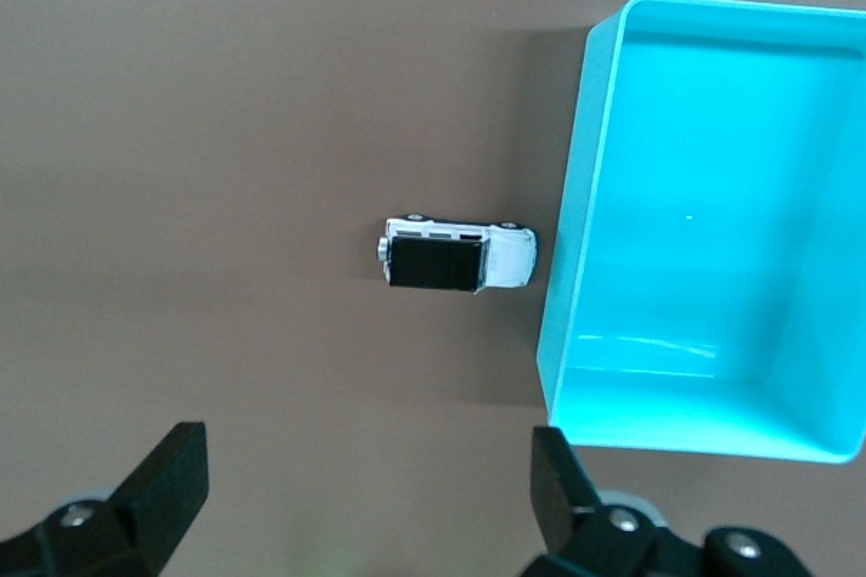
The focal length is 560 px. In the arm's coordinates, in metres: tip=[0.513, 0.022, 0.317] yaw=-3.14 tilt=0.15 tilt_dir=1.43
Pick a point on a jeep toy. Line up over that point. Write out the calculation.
Jeep toy: pixel (457, 257)
Where the gripper would land: (402, 208)
Error right in the picture ~ 0.044 m
Error up in the picture ~ -0.028 m
Picture right, in the arm's axes = (cos(yaw), sin(yaw)) = (cos(-3.14), sin(-3.14)) = (-1.000, -0.002)
Picture up, in the arm's axes = (-sin(yaw), cos(yaw)) = (0.002, -1.000)
Move = error right * picture right + error up * picture up = 0.044 * (-1.000, -0.002) + (-0.028) * (0.002, -1.000) = (-0.044, 0.028) m
Goal = tip + move = (0.513, 0.022) + (-0.044, 0.028) = (0.469, 0.050) m
Length of the move = sqrt((-0.044)**2 + 0.028**2) = 0.052 m
Lined up before moving (within 0.02 m)? 0.052 >= 0.02, so no
